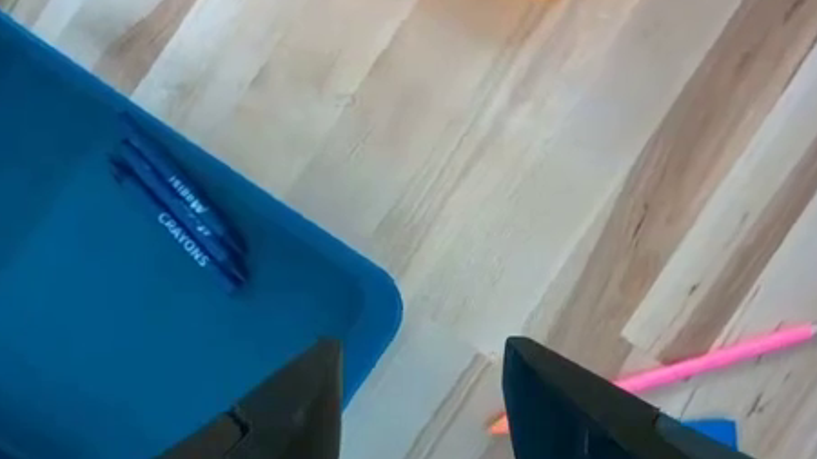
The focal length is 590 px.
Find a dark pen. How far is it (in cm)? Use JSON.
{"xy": [144, 144], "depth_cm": 28.4}
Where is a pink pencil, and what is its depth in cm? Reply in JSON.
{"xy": [797, 334], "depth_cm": 30.1}
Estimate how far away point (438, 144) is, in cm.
29.5
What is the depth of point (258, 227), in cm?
29.1
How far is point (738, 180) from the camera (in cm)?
30.1
